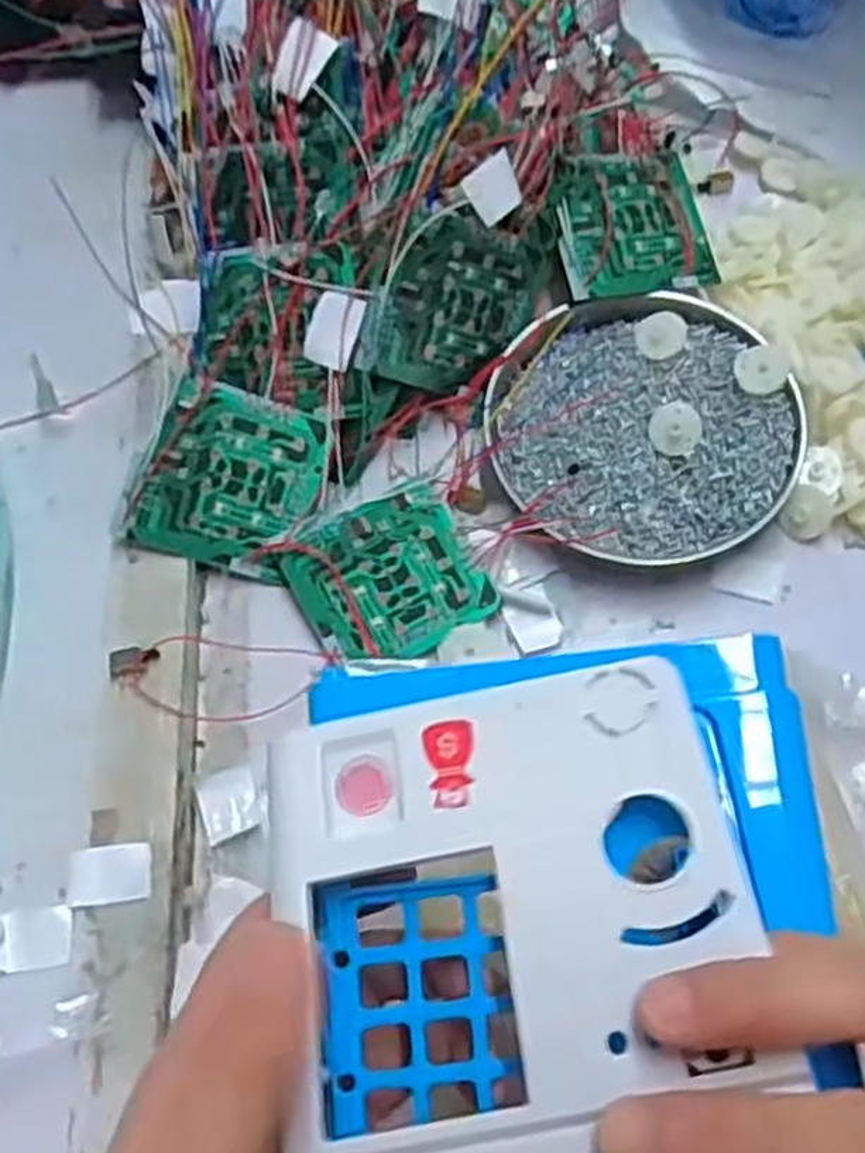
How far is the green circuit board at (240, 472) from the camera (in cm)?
40.9
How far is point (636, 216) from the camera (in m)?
0.451
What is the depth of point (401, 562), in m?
0.399
